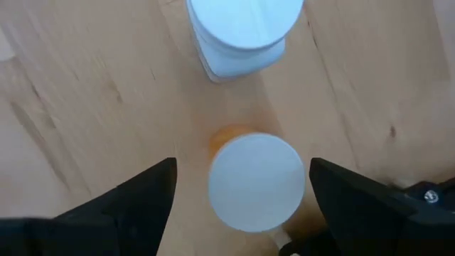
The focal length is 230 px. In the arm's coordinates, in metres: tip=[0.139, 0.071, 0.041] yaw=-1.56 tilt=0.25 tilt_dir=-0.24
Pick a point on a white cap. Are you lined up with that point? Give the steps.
White cap: at (256, 180)
Where the gripper would land: (248, 165)
Error right in the picture ≈ 0.001 m
Error up in the picture ≈ -0.003 m
Picture right, in the arm's axes = (cos(yaw), sin(yaw)) = (cos(-1.56), sin(-1.56)) = (0.011, -1.000)
Picture up, in the arm's axes = (-sin(yaw), cos(yaw)) = (1.000, 0.011)
Move = error right · picture right + error up · picture up = 0.001 · (0.011, -1.000) + (-0.003) · (1.000, 0.011) = (-0.003, -0.001) m
Target = tip + move = (0.139, 0.071) + (-0.003, -0.001) = (0.136, 0.070) m
Length of the move = √((-0.003)² + (-0.001)²) = 0.003 m
Lined up (within 0.02 m)? 0.003 < 0.02, so yes
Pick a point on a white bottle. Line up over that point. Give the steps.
White bottle: at (246, 35)
Where the gripper would land: (248, 165)
Error right in the picture ≈ -0.006 m
Error up in the picture ≈ 0.051 m
Picture right, in the arm's axes = (cos(yaw), sin(yaw)) = (cos(-1.56), sin(-1.56)) = (0.011, -1.000)
Picture up, in the arm's axes = (-sin(yaw), cos(yaw)) = (1.000, 0.011)
Move = error right · picture right + error up · picture up = -0.006 · (0.011, -1.000) + 0.051 · (1.000, 0.011) = (0.051, 0.007) m
Target = tip + move = (0.139, 0.071) + (0.051, 0.007) = (0.190, 0.078) m
Length of the move = √(0.051² + 0.007²) = 0.051 m
Lined up already (within 0.02 m)? 0.051 ≥ 0.02, so no
